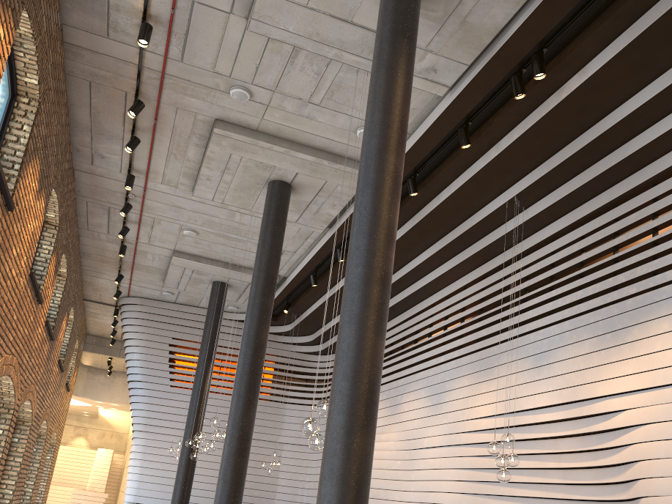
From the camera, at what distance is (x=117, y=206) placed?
39.3 ft

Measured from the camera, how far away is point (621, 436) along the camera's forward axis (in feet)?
22.4

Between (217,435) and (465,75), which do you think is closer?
(465,75)

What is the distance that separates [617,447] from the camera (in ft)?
22.9

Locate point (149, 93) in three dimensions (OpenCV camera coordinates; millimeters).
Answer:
(-2417, -2043, 8617)

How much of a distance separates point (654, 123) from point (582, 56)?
42.8 inches

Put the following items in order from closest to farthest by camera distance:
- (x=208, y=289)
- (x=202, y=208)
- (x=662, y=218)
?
(x=662, y=218)
(x=202, y=208)
(x=208, y=289)

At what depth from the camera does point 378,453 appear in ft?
39.1

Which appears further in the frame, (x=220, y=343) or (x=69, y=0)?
(x=220, y=343)

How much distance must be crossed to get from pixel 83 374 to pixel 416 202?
22299mm

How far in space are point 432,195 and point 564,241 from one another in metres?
2.05

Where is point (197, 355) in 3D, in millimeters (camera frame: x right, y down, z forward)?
(-3731, 2784, 17145)

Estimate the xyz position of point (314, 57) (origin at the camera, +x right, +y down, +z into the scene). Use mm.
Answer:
(-252, -2187, 7602)

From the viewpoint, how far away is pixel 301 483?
52.4ft

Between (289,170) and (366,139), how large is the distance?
428 centimetres

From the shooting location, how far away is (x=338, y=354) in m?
4.84

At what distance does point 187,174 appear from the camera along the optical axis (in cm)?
1053

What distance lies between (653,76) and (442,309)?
5894mm

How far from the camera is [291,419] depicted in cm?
1671

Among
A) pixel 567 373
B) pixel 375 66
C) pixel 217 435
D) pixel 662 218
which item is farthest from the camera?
pixel 217 435

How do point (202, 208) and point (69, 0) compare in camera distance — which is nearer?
point (69, 0)

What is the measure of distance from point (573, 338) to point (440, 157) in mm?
3004

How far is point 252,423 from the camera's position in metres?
8.70
